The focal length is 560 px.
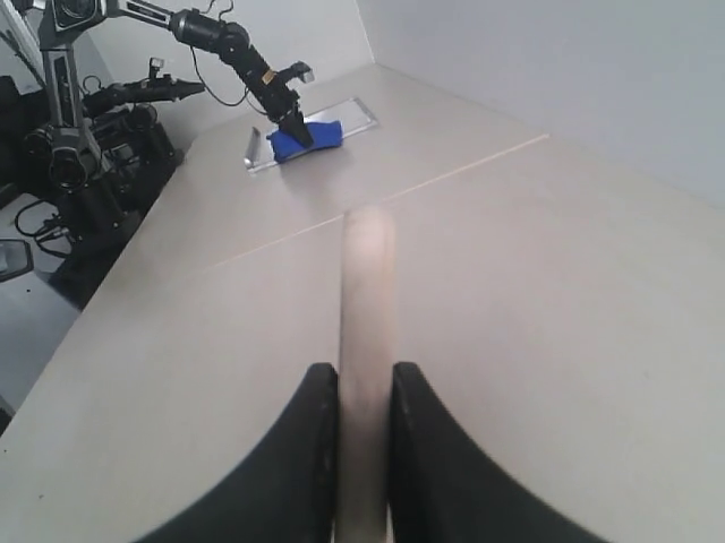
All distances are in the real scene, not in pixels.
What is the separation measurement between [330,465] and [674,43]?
0.52 m

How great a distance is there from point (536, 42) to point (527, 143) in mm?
134

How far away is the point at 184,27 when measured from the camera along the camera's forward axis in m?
0.98

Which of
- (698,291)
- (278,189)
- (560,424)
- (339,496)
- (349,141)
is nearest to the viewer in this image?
(339,496)

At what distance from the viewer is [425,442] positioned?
8.5cm

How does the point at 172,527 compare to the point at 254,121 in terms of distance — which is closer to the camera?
the point at 172,527

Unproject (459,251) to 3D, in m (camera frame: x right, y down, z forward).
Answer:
(0.103, 0.002, 0.582)

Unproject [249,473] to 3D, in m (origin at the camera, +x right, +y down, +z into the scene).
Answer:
(-0.015, 0.030, 0.076)

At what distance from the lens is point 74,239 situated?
1.11 m

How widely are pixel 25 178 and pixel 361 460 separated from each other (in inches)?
70.92

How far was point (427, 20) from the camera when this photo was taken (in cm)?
119.1

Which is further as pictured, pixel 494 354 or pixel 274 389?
pixel 274 389

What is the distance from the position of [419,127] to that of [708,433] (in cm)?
82.4

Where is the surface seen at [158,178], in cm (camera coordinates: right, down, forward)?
(-55.0, -19.6, 152.6)

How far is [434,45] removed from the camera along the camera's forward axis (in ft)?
3.97

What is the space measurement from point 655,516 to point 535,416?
90 mm

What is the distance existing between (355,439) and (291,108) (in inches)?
41.21

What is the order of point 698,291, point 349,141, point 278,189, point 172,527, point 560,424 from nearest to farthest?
1. point 172,527
2. point 560,424
3. point 698,291
4. point 278,189
5. point 349,141

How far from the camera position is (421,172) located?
83.4cm

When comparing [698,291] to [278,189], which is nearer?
[698,291]

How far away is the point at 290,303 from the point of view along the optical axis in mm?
610

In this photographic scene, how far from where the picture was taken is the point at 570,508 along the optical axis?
0.30 meters

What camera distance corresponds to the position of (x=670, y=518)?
0.28 meters
